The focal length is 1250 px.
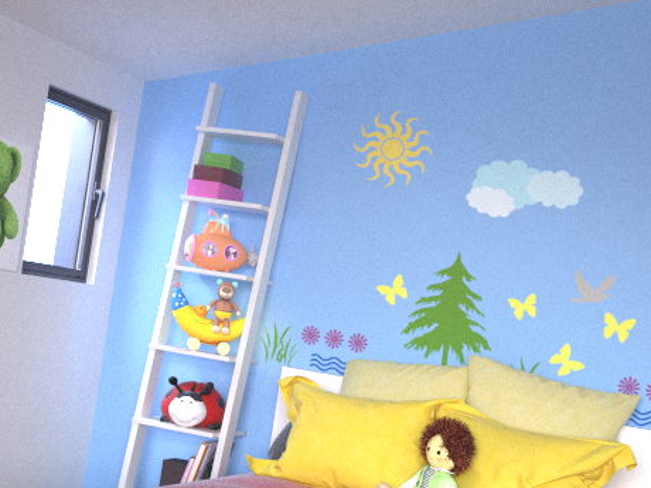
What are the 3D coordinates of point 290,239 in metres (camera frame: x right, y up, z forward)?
(-0.13, 0.01, 4.88)

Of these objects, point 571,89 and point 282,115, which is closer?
point 571,89

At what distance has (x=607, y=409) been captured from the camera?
4.15 meters

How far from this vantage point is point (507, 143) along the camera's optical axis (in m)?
4.62

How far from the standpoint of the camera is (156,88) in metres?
5.16

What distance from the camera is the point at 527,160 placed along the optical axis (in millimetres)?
4584

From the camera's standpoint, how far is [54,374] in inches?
189

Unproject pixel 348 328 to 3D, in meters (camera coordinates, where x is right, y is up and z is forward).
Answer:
(0.09, -0.32, 4.75)

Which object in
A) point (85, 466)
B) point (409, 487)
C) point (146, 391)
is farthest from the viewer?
point (85, 466)

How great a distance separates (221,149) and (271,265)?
56 centimetres

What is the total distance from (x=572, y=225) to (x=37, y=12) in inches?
78.0

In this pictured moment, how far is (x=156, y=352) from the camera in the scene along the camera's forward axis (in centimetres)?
476

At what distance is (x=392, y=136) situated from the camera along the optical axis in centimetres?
478

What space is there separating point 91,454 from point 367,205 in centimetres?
153

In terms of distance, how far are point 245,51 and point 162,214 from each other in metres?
0.74

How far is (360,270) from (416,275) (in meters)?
0.22

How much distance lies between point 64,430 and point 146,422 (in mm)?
462

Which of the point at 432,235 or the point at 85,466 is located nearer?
the point at 432,235

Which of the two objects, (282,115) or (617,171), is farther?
(282,115)

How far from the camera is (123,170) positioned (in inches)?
201

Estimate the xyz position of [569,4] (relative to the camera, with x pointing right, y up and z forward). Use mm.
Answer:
(862, 839, 4506)

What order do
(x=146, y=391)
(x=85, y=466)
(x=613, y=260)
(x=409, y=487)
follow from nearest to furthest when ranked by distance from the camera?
(x=409, y=487), (x=613, y=260), (x=146, y=391), (x=85, y=466)

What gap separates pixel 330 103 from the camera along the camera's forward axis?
16.0ft
